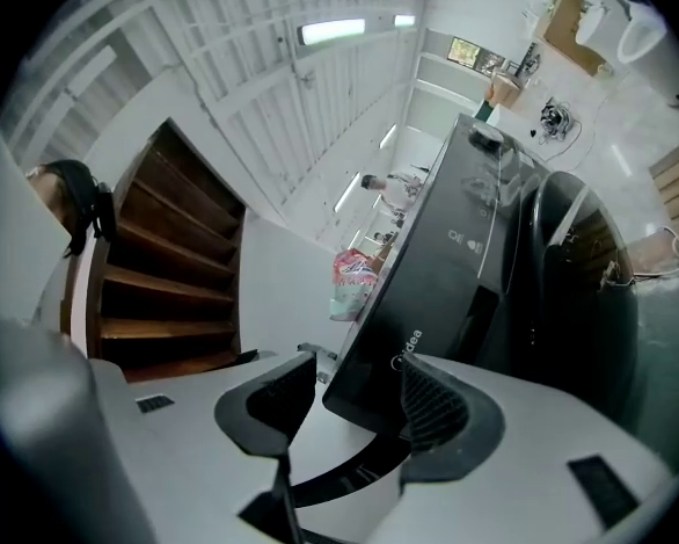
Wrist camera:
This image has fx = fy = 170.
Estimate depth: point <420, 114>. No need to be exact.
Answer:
3.8 m
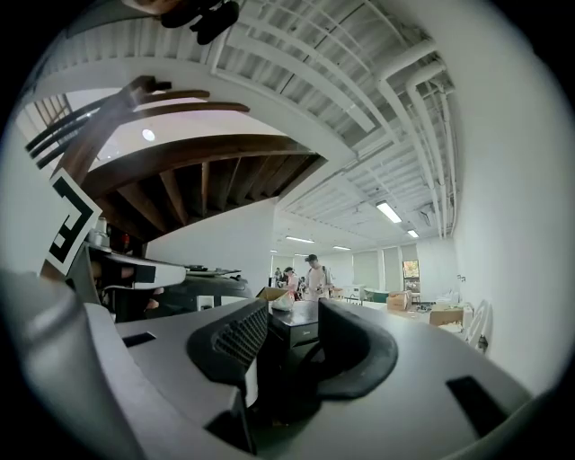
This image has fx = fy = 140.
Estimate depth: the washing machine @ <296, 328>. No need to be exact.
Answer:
0.7 m
